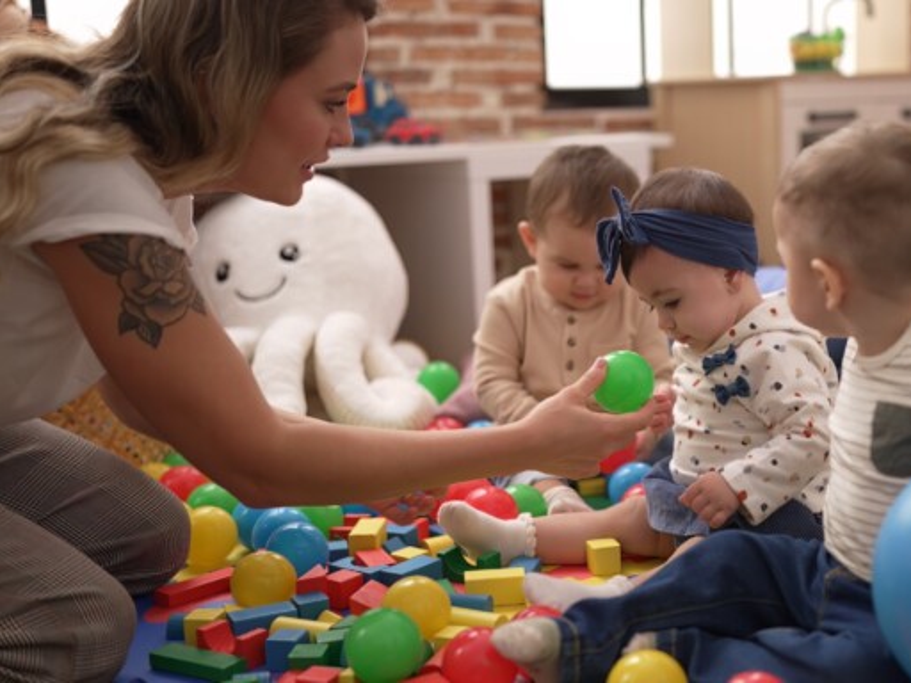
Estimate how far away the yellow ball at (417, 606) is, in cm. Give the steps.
Opposite edges: (393, 584), (448, 625)
Physical size ≈ 9.6 cm
Apparent size = √((448 - 393)² + (625 - 584)²) = 69 px
Focal length ≈ 1370 px
Depth = focal length · physical size / apparent size = 1370 · 9.6 / 69 = 190.6 cm
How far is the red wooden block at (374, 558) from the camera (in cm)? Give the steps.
Opposite edges: (354, 562), (394, 557)
Physical size ≈ 6.6 cm
Apparent size = √((394 - 354)² + (562 - 557)²) = 40 px
Depth = focal length · physical size / apparent size = 1370 · 6.6 / 40 = 226.1 cm
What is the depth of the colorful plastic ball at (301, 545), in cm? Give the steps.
Opposite edges: (278, 527), (324, 565)
Physical size ≈ 9.8 cm
Apparent size = √((324 - 278)² + (565 - 527)²) = 60 px
Depth = focal length · physical size / apparent size = 1370 · 9.8 / 60 = 223.8 cm
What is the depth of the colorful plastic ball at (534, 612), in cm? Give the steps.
Opposite edges: (514, 615), (560, 612)
Physical size ≈ 5.9 cm
Apparent size = √((560 - 514)² + (615 - 612)²) = 46 px
Depth = focal length · physical size / apparent size = 1370 · 5.9 / 46 = 175.7 cm
